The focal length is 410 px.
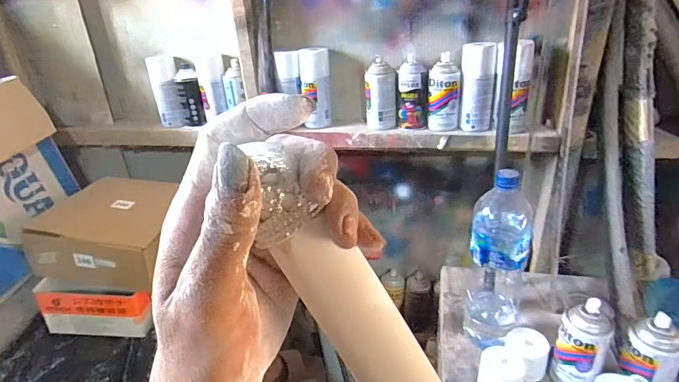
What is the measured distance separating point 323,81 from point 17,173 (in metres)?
0.66

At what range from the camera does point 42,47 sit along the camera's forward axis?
106.9cm

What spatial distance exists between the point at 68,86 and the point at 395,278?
101.3 cm

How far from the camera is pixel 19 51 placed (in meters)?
1.08

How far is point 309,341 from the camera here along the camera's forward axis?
3.926 ft

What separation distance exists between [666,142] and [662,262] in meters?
0.26

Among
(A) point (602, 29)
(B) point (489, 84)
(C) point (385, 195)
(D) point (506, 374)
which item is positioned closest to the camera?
(D) point (506, 374)

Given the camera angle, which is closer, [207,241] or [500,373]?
[207,241]

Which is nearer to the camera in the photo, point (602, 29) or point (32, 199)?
point (602, 29)

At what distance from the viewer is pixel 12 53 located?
3.550 feet

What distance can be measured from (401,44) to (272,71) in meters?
0.29

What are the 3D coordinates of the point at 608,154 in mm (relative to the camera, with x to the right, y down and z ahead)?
(476, -65, 732)

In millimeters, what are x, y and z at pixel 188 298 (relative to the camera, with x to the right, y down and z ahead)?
(-54, 39, 148)

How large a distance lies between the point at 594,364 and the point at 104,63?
4.120ft

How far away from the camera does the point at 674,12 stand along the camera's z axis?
0.73m

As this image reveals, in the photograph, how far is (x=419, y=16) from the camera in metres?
0.84

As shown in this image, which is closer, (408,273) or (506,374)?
(506,374)

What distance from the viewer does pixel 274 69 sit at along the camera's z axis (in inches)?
36.04

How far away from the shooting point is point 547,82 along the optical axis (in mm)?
827

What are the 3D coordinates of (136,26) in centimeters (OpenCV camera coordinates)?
(-50.5, -41.0, 102.9)

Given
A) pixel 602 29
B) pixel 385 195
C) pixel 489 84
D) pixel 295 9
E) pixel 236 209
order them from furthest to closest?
pixel 385 195 → pixel 295 9 → pixel 489 84 → pixel 602 29 → pixel 236 209

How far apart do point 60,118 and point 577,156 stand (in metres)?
1.29

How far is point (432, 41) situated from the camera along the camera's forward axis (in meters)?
0.86
